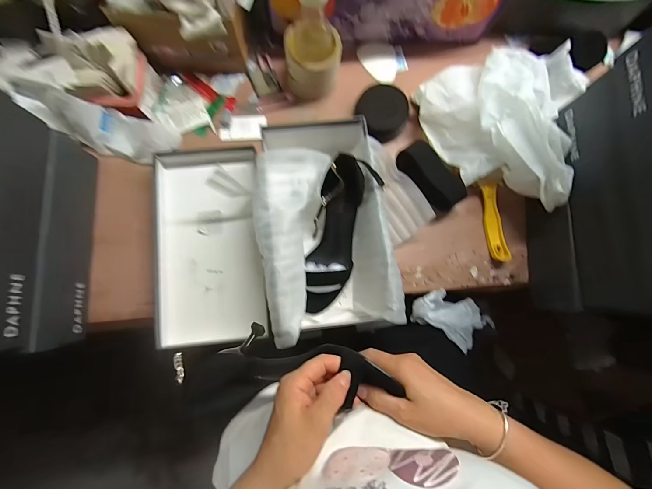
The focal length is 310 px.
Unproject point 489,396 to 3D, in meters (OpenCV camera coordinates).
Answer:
(0.576, 0.536, 1.088)

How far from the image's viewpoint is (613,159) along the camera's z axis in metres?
0.373

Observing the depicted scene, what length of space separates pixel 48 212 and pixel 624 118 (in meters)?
0.730

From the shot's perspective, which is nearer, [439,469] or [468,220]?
[439,469]

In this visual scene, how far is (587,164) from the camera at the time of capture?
0.411 metres

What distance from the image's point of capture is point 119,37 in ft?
1.469

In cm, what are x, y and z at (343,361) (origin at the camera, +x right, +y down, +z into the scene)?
(1.8, 12.0, 31.7)

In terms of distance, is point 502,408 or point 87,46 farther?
point 87,46

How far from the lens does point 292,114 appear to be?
0.547m

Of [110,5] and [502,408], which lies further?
[110,5]

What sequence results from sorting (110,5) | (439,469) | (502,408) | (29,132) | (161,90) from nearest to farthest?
1. (439,469)
2. (502,408)
3. (29,132)
4. (110,5)
5. (161,90)

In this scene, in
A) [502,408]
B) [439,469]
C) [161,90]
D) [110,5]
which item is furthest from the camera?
[161,90]

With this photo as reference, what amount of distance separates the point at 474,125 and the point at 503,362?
2.892ft

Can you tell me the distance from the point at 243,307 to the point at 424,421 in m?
0.314

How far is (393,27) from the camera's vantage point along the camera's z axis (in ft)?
1.749

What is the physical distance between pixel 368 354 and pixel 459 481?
0.139 meters

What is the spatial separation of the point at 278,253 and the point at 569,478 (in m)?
0.374

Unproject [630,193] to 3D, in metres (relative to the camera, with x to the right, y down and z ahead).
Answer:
(0.346, -0.057, 0.350)

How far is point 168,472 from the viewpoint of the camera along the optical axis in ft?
3.447

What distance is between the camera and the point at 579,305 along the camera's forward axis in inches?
16.86

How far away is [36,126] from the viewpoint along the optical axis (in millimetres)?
404

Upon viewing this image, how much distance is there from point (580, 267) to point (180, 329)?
1.916ft

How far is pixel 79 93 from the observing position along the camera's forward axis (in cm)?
46.7
